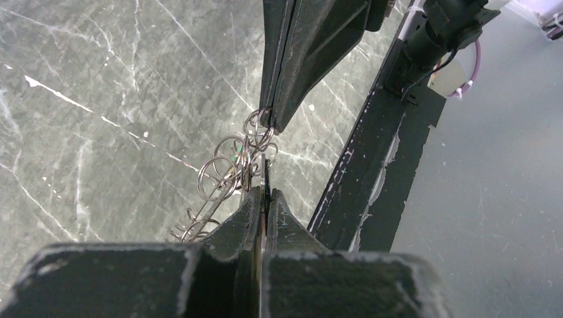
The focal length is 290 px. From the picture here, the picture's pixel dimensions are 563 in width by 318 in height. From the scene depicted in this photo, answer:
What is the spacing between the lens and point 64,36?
15.91 inches

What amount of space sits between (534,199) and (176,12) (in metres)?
0.667

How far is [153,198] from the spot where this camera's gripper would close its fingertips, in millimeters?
270

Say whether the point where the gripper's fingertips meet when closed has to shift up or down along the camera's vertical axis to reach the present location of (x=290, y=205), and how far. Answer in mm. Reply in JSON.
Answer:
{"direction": "down", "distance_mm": 44}

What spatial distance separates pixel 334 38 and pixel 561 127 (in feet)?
2.067

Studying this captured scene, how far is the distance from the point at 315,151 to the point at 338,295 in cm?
40.2

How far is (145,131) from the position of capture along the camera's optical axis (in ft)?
1.276

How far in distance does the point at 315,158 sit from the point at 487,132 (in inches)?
12.78

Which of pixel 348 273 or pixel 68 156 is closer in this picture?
pixel 348 273

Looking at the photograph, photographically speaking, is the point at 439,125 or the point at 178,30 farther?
the point at 439,125

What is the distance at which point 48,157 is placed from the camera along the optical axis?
0.356 metres

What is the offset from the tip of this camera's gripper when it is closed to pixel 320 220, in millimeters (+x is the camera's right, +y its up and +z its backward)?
(61, -66, -251)

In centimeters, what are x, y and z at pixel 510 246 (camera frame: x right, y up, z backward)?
(36.3, -13.5, -44.6)

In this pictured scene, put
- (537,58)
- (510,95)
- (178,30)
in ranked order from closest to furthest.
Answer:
1. (178,30)
2. (510,95)
3. (537,58)

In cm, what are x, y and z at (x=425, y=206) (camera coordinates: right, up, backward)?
(22.0, -6.9, -43.4)

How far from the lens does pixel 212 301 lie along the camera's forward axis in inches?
1.67

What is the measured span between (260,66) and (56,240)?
35.6 centimetres

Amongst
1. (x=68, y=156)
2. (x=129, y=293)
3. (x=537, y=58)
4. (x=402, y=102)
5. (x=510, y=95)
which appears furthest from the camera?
(x=537, y=58)

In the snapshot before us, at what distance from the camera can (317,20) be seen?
121 mm

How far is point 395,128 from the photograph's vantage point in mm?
462

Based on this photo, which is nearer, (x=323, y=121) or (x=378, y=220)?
(x=378, y=220)

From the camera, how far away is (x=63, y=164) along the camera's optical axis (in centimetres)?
35.7

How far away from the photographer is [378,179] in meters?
0.431

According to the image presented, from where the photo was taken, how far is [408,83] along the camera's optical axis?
1.582ft

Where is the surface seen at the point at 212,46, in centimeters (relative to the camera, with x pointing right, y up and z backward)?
(-10.6, 17.9, -44.5)

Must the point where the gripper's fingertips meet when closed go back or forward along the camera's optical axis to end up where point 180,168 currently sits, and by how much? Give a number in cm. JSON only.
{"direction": "forward", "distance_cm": 23.5}

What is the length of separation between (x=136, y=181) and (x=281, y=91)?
30.2cm
